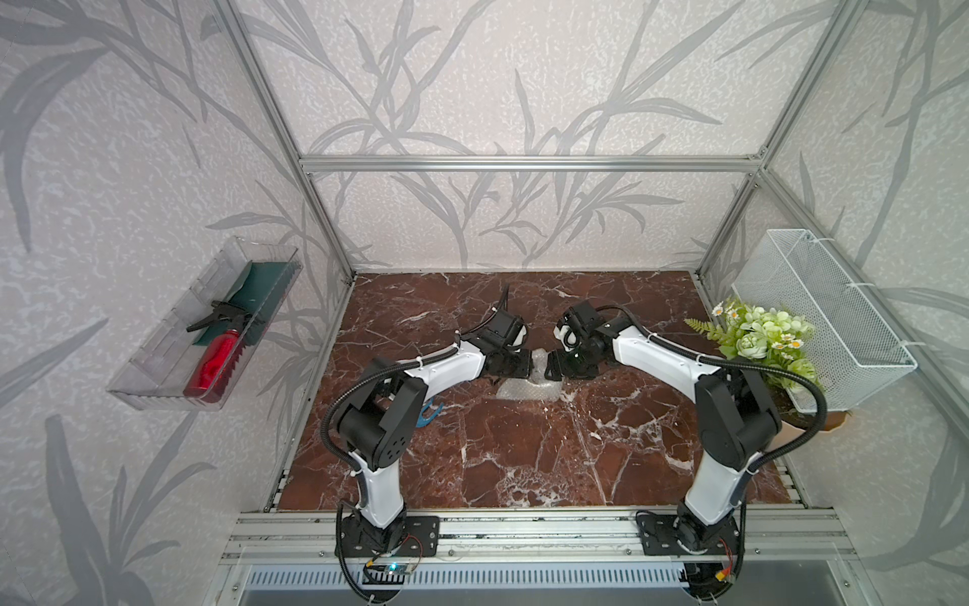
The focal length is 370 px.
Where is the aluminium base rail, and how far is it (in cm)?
(299, 536), 76.5 cm
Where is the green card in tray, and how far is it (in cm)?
(269, 286), 69.6 cm
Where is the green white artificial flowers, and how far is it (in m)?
(773, 337), 0.675 m
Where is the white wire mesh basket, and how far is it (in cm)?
(852, 359), 60.1 cm
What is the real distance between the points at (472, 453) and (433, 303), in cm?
47.7
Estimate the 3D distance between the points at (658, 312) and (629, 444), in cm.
43.7
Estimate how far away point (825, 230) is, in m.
0.802
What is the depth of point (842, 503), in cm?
76.5
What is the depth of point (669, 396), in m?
0.953
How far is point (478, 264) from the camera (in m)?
1.261
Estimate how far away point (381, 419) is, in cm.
50.6
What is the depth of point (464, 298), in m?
1.164
